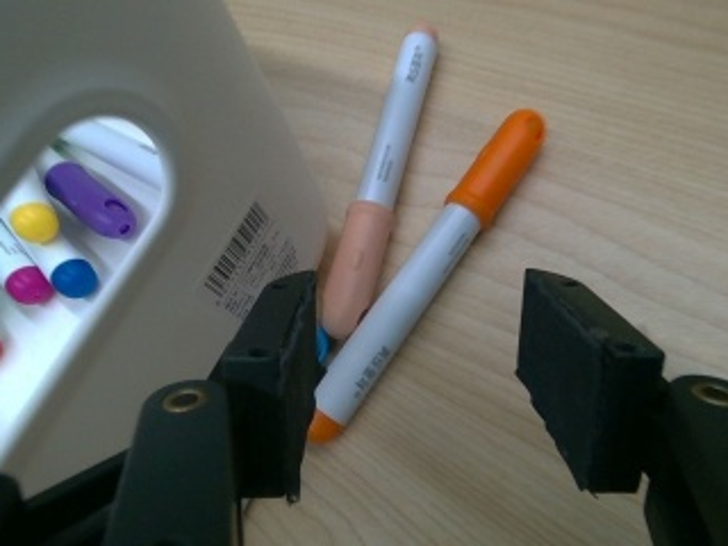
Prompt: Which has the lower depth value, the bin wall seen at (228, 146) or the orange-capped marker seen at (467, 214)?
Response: The bin wall is nearer.

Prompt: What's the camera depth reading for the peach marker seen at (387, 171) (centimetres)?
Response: Around 17.9 cm.

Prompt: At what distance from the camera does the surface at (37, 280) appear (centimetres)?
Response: Close to 19.4 cm.

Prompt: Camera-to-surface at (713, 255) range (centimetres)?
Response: Roughly 15.4 cm.

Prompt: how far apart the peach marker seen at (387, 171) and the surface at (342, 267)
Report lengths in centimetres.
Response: I get 4.0 cm.

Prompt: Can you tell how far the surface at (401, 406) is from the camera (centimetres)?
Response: Close to 16.0 cm.

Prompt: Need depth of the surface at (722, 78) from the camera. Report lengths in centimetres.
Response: Maybe 17.6 cm.

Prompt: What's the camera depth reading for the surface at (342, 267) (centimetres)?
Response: It's about 16.6 cm away.

